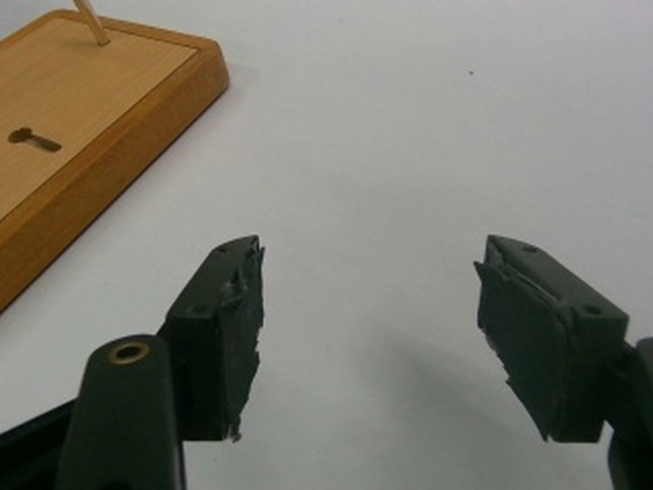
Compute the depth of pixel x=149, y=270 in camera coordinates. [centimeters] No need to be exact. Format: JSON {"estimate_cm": 16}
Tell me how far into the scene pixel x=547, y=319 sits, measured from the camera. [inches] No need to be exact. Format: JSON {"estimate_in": 3}
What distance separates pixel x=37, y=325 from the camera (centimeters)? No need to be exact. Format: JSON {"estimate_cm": 15}
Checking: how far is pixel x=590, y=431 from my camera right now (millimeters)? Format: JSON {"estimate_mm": 71}
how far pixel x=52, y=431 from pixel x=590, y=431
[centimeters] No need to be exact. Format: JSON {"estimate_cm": 8}
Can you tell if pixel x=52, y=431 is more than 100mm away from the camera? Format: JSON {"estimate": false}
